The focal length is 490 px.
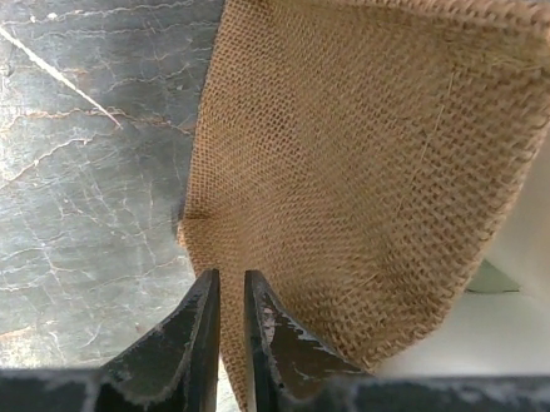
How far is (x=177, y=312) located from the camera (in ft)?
0.345

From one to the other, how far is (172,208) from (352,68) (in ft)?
0.403

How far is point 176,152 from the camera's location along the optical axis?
0.221 metres

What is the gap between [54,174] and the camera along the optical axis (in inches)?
8.11

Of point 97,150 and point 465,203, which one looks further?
point 97,150

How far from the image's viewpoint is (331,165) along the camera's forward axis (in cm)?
15.2

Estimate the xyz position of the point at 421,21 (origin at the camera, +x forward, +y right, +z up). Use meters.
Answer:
(0.114, 0.033, 0.042)

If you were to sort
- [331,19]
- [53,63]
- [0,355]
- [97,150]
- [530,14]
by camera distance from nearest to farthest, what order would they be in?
1. [530,14]
2. [331,19]
3. [53,63]
4. [97,150]
5. [0,355]

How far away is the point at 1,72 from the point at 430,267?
0.170 meters

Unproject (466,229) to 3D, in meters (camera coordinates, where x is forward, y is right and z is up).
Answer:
(0.104, 0.039, -0.005)

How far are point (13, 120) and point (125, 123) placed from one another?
4.5 centimetres

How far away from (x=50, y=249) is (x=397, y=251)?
0.551 feet

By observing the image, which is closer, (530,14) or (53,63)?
(530,14)

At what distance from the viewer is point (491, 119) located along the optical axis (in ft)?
0.322

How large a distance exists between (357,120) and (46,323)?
18.9 cm

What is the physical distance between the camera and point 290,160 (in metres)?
0.177

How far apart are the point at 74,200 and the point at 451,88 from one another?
0.168 meters

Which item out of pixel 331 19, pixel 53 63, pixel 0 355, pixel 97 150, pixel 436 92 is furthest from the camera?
pixel 0 355

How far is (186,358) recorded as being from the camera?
8.1cm

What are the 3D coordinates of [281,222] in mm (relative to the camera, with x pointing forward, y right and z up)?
(175, 2, -6)

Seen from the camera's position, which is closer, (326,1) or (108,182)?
(326,1)

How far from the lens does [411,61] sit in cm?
11.9

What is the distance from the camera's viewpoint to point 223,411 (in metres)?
0.312
